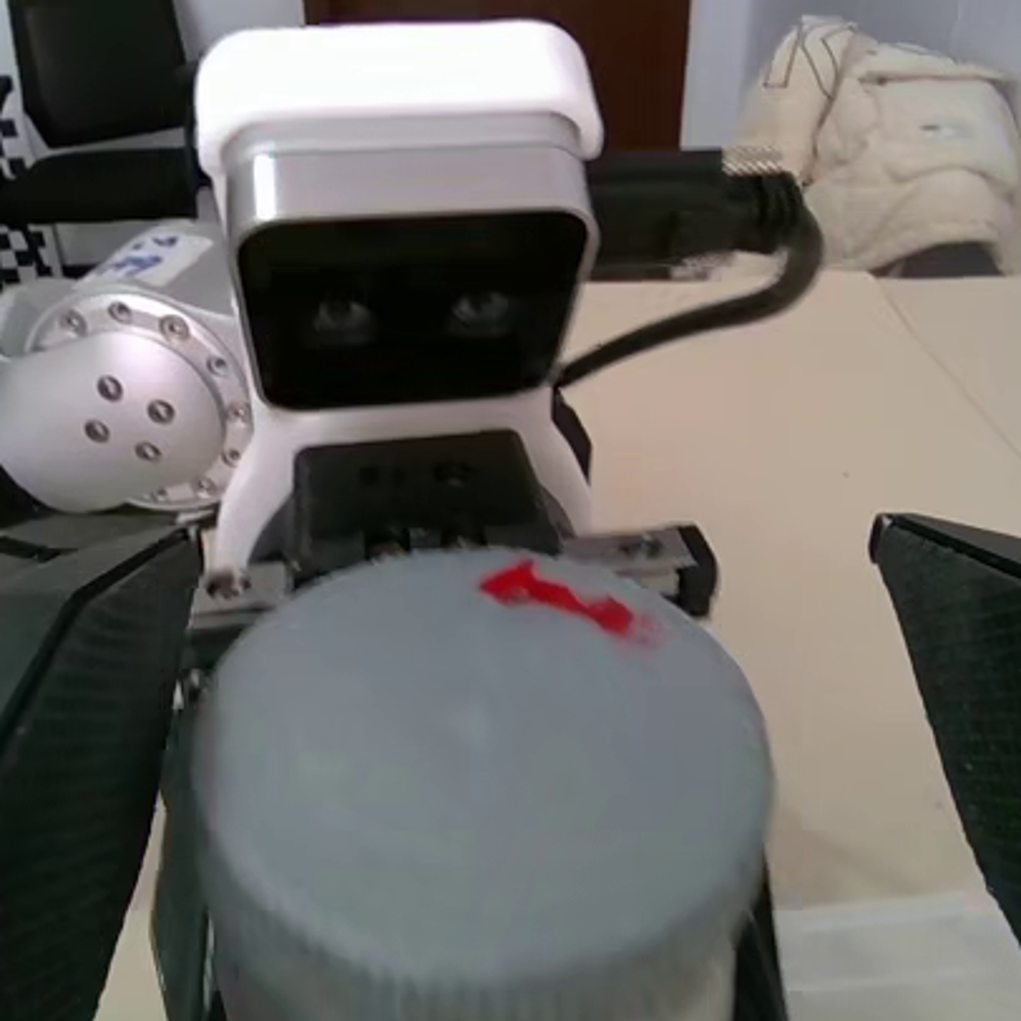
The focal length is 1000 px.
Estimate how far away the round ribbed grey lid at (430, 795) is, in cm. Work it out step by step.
Real size ~ 4.2 cm
Endpoints: (197, 795), (770, 795)
Size in the image = 770 - 197 = 573 px
Distance from the camera = focal length * real size / size in the image = 1000 * 4.2 / 573 = 7.3 cm
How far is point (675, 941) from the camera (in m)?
0.06
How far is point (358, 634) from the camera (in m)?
0.08
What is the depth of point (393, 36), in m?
0.12
